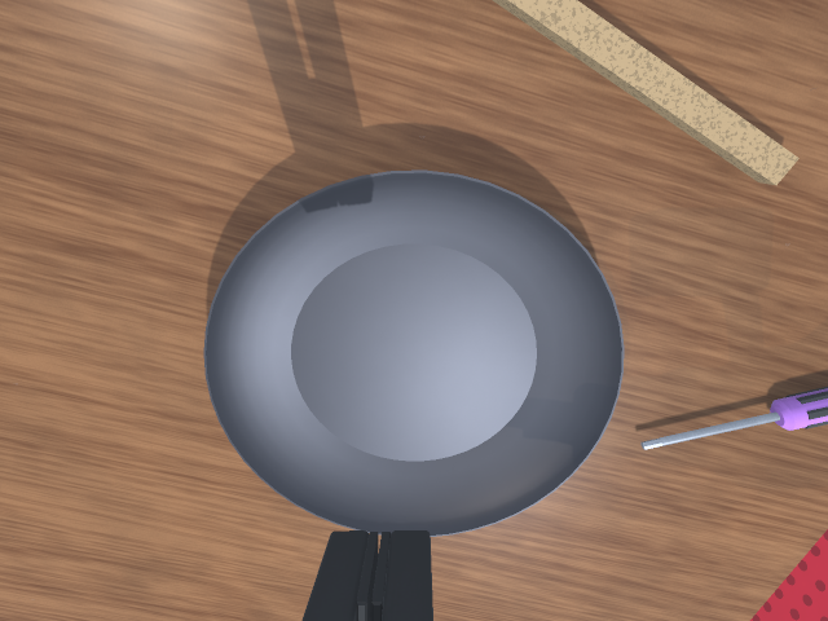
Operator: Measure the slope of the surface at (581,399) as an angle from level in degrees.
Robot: 31°.
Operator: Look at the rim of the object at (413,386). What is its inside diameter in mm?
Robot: 202mm.
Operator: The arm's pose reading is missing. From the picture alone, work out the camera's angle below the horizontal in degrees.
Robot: 68°.
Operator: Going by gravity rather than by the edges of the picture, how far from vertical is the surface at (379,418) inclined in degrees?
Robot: 90°.
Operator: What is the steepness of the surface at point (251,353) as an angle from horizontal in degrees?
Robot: 26°.
